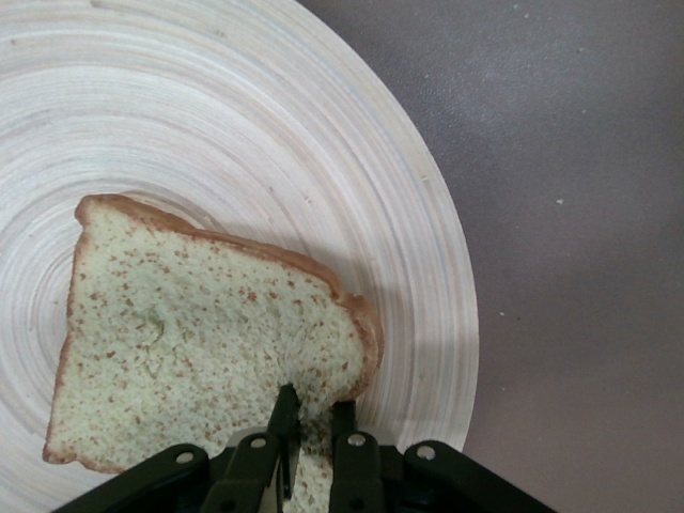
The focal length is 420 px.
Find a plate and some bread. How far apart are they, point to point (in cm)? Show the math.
Plate: pixel (231, 112), depth ~ 14.7 cm
Bread: pixel (193, 321), depth ~ 15.1 cm
Difference in the image plane ~ 7.6 cm
Depth difference = 15.1 - 14.7 = 0.4 cm
Total distance = sqrt(difference in the image plane**2 + depth difference**2) = sqrt(7.6**2 + 0.4**2) = 7.6 cm
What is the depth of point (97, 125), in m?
0.152
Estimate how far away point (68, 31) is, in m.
0.141
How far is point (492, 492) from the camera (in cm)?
9.3
